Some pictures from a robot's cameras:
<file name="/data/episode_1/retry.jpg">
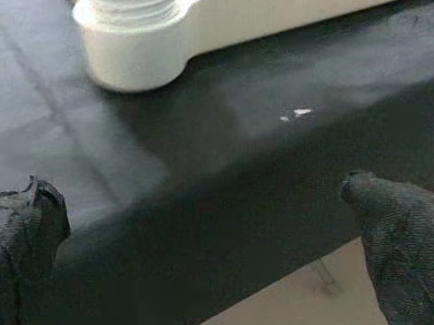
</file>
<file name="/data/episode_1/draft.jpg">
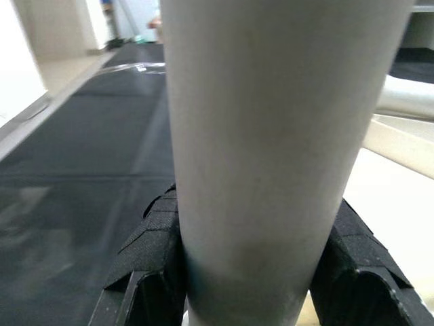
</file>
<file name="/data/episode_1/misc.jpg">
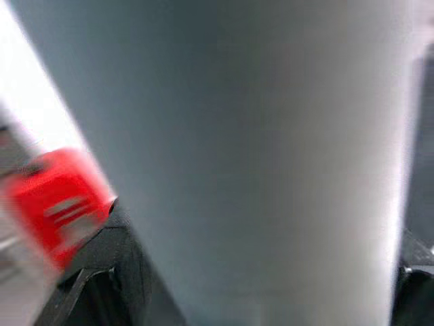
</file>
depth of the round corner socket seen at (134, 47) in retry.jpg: 20.2 centimetres
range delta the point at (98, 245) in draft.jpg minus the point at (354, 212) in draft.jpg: 15.8 centimetres
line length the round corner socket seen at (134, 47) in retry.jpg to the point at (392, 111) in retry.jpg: 13.3 centimetres
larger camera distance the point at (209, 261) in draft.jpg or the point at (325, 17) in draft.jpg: The point at (209, 261) in draft.jpg
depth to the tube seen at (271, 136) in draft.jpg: 4.8 centimetres
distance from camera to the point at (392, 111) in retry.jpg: 23.8 centimetres
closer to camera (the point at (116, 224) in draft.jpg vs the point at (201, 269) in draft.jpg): The point at (201, 269) in draft.jpg
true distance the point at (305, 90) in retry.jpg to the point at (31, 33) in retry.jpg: 15.3 centimetres
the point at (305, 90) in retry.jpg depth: 23.3 centimetres
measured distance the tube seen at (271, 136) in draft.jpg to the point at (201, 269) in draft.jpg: 3.6 centimetres
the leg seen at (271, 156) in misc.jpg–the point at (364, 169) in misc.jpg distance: 1.6 centimetres
